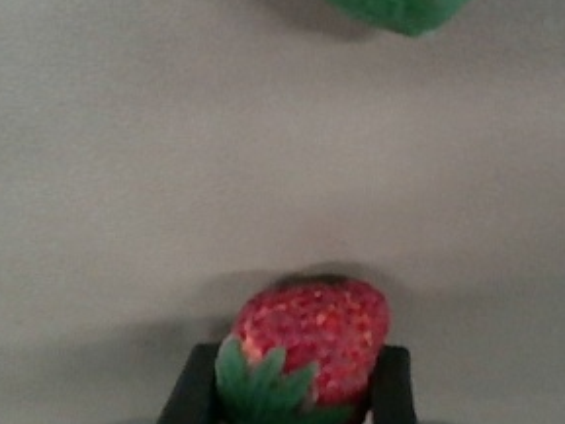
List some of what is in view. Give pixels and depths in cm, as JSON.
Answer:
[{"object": "strawberry", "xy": [298, 362], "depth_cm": 14.1}]

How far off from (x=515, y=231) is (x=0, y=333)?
0.112 metres

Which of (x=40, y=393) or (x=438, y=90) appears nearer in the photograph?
(x=438, y=90)

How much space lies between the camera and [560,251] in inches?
6.29

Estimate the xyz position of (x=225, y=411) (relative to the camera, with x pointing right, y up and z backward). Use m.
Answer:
(-0.010, -0.037, -0.148)

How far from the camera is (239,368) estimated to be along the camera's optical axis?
0.143m

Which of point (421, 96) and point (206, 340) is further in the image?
point (206, 340)

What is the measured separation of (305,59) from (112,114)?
40 millimetres

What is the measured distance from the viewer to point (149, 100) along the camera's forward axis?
0.150 meters

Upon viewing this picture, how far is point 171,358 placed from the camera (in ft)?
0.567

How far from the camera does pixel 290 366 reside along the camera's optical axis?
141mm

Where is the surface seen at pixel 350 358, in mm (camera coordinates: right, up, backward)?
(13, -27, -145)

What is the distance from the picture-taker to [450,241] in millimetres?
160

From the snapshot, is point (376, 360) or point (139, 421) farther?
point (139, 421)

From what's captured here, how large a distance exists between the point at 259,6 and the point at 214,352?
70 millimetres

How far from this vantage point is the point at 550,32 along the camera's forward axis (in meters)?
0.141

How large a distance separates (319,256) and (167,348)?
3.9cm

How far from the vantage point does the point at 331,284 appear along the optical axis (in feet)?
0.522
